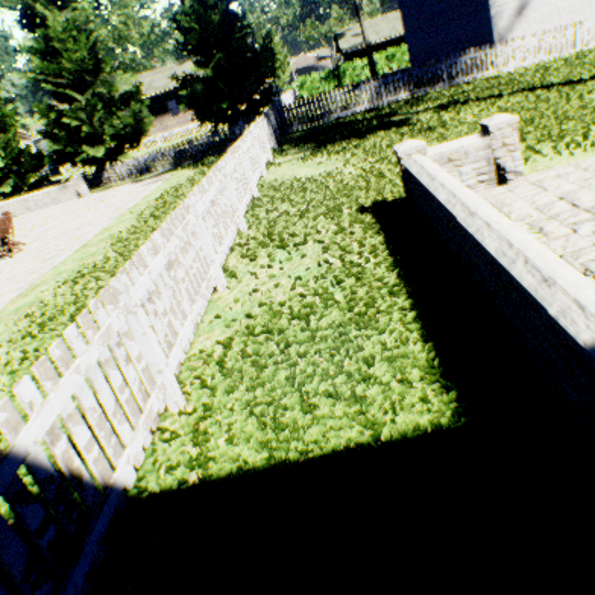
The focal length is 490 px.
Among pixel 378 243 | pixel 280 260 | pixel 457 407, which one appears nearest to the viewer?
pixel 457 407

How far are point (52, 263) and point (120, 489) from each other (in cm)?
975

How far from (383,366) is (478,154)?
4.59m

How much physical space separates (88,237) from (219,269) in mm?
8047

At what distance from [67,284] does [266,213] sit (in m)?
4.18

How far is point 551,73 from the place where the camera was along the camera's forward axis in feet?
51.8

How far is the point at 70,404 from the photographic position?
318 centimetres

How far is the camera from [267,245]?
814 centimetres

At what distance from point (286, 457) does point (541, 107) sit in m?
11.6

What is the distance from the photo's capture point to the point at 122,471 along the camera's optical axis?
11.5ft

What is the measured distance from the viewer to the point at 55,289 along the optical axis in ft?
31.5

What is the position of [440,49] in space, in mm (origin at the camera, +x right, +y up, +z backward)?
(8808, 15301, -28887)

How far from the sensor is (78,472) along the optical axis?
3104 millimetres

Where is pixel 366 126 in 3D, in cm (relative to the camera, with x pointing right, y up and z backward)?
(252, 627, -1739)

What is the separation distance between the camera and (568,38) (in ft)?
67.0

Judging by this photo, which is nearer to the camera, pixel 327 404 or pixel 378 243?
pixel 327 404

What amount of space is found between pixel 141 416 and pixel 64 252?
9.88 metres

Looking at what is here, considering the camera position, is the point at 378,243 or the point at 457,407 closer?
the point at 457,407

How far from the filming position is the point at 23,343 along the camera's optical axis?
7472mm

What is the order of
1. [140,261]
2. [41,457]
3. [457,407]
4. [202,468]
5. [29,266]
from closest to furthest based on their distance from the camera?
[41,457]
[457,407]
[202,468]
[140,261]
[29,266]

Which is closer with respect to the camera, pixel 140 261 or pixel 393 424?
pixel 393 424

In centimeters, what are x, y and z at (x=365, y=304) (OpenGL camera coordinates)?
(74, -6, -534)

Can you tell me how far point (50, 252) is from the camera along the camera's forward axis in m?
12.9
